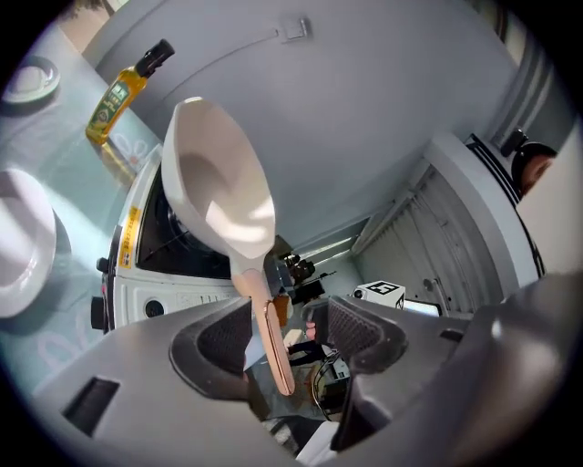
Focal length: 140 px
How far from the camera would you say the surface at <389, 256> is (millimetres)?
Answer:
The camera is 2970 millimetres from the surface at <389, 256>.
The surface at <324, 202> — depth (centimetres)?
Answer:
It's 121.7 centimetres away.
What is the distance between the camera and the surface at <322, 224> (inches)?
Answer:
63.7 inches, roughly.
